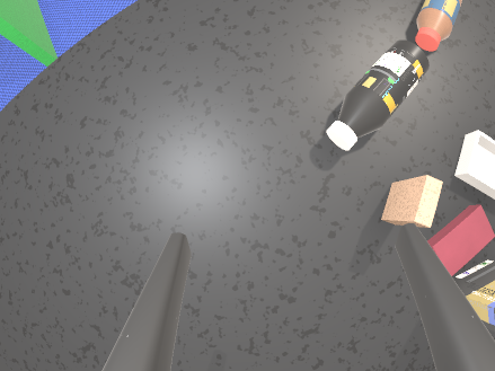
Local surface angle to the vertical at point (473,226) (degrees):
90
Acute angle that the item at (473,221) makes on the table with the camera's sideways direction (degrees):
32
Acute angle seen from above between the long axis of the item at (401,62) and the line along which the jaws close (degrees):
46
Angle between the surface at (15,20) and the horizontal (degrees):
90
